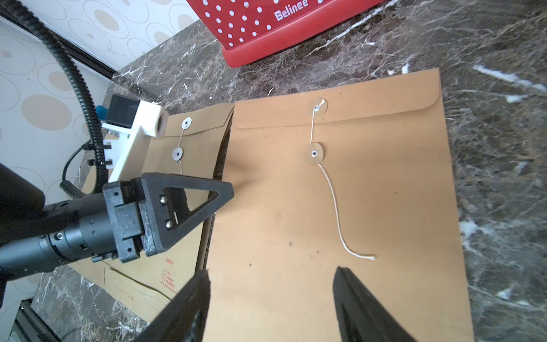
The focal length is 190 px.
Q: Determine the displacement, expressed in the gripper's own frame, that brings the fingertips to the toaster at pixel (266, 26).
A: 1.1 centimeters to the left, then 13.5 centimeters up, then 25.5 centimeters forward
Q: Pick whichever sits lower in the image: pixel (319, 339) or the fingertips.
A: pixel (319, 339)
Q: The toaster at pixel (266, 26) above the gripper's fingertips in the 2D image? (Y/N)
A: Y
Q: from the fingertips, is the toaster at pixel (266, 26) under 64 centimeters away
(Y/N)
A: Y
